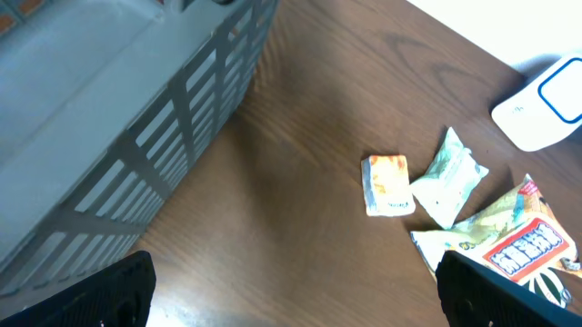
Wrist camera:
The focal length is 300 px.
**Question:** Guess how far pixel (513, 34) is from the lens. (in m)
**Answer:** 0.470 m

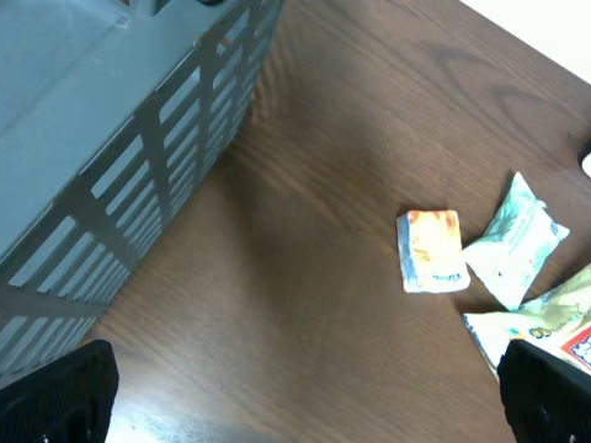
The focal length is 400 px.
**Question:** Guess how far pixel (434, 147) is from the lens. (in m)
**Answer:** 0.425 m

